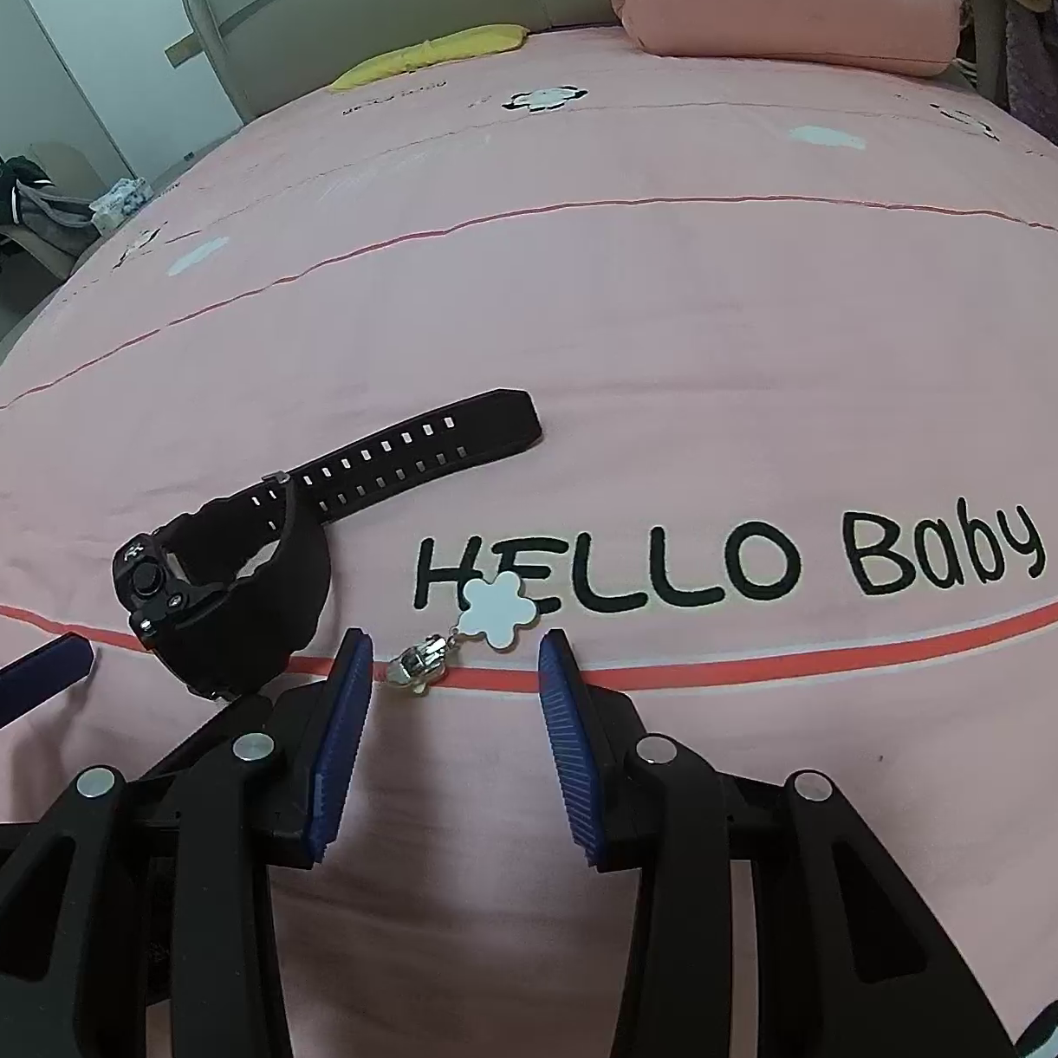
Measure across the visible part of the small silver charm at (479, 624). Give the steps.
Real size ≈ 4.0 cm
Edges: (412, 693), (522, 581)
Apparent size = √((522 − 412)² + (693 − 581)²) = 157 px
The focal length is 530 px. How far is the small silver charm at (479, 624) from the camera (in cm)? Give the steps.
Distance from the camera = focal length × real size ÷ apparent size = 530 × 4.0 ÷ 157 = 13.5 cm
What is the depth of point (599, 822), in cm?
6.6
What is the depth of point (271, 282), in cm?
31.1
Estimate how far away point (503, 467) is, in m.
0.16
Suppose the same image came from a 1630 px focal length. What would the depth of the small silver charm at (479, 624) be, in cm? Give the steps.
Distance from the camera = focal length × real size ÷ apparent size = 1630 × 4.0 ÷ 157 = 41.5 cm
